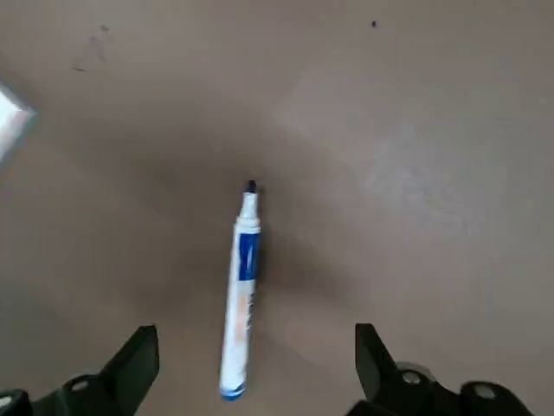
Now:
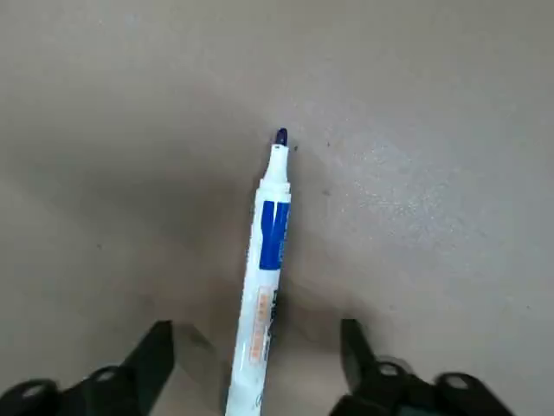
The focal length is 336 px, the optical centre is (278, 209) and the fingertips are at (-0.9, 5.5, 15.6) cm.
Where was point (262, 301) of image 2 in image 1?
[242, 301]
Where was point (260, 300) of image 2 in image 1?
[240, 301]
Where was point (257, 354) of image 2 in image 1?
[240, 339]
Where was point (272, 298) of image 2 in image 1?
[249, 299]
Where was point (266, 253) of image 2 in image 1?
[243, 270]
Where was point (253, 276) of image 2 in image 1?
[235, 286]
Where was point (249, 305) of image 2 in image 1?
[233, 304]
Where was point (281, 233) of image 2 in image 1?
[254, 255]
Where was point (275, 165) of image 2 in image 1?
[247, 207]
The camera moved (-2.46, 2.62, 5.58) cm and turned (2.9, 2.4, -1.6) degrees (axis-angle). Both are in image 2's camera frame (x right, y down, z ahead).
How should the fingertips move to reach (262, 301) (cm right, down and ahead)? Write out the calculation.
Same point in image 1: (242, 301)
Lens distortion: small
With the camera's turn undone = (242, 301) rotated by (-2.9, -2.4, 1.6) degrees = (224, 319)
Parallax in x = 224 - 262 = -38 px
Pixels from centre = 224 - 278 = -54 px
Depth = (focal length × move right - pixels from centre × move ahead) / parallax = (336 × (-2.46) - (-54) × 5.58) / (-38) = (-826.56 - (-301.32)) / (-38) = -525.24 / (-38) = 13.8 cm
Right of the camera = (x - centre x) × depth / focal length = (262 - 278) × 13.8 / 336 = -0.7 cm
Down from the camera = (y - centre y) × depth / focal length = (301 - 209) × 13.8 / 336 = 3.8 cm
From the fingertips = (right, down, depth) - fingertips = (-0.7, 3.8, 13.8) - (-0.9, 5.5, 15.6) = (0.2, -1.7, -1.8) cm
Between the fingers? no
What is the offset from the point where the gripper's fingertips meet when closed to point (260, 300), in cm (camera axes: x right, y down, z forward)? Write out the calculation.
Same point in image 1: (240, 301)
Lens distortion: small
With the camera's turn undone = (240, 301) rotated by (-2.9, -2.4, 1.6) degrees = (222, 319)
Parallax in x = 222 - 260 = -38 px
Pixels from centre = 222 - 278 = -56 px
Depth = (focal length × move right - pixels from centre × move ahead) / parallax = (336 × (-2.46) - (-56) × 5.58) / (-38) = (-826.56 - (-312.48)) / (-38) = -514.08 / (-38) = 13.5 cm
Right of the camera = (x - centre x) × depth / focal length = (260 - 278) × 13.5 / 336 = -0.7 cm
Down from the camera = (y - centre y) × depth / focal length = (300 - 209) × 13.5 / 336 = 3.7 cm
From the fingertips = (right, down, depth) - fingertips = (-0.7, 3.7, 13.5) - (-0.9, 5.5, 15.6) = (0.2, -1.8, -2.1) cm
Between the fingers? no
